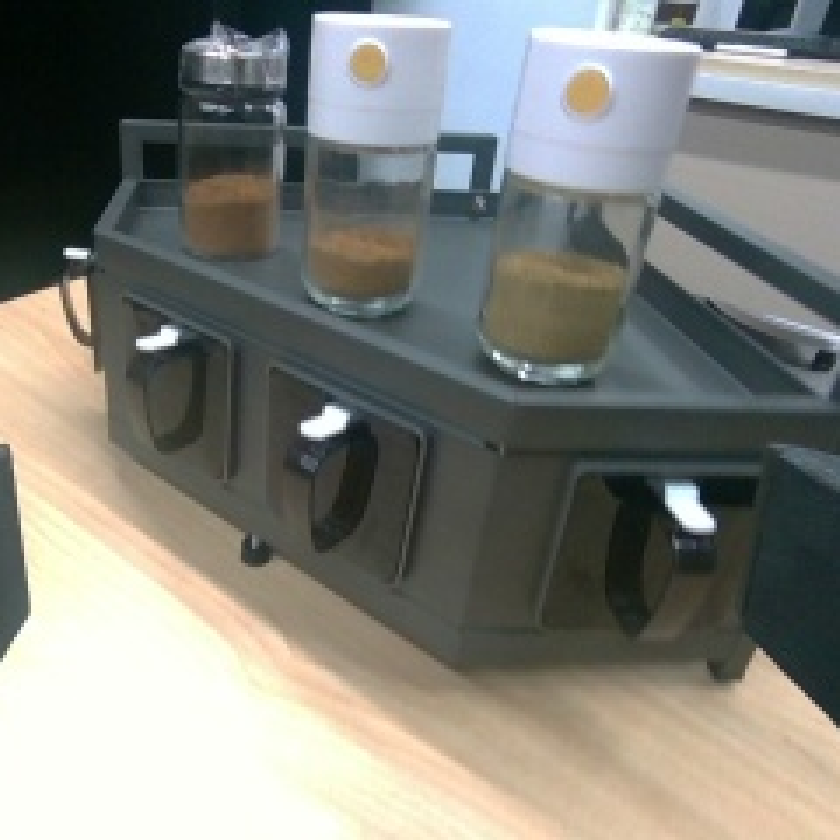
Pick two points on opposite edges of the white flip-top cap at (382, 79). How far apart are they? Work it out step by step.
Actual size ≈ 5.9 cm
Edge pixels: (313, 75), (442, 83)
Size in pixels = √((442 − 313)² + (83 − 75)²) = 129 px
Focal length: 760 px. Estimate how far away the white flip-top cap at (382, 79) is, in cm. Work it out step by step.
Distance from the camera = focal length × actual size ÷ size in pixels = 760 × 5.9 ÷ 129 = 34.8 cm
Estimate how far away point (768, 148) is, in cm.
136.9
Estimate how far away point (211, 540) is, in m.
0.440
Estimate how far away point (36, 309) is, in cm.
72.6
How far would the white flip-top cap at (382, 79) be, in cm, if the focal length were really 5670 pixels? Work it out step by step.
Distance from the camera = focal length × actual size ÷ size in pixels = 5670 × 5.9 ÷ 129 = 259.3 cm
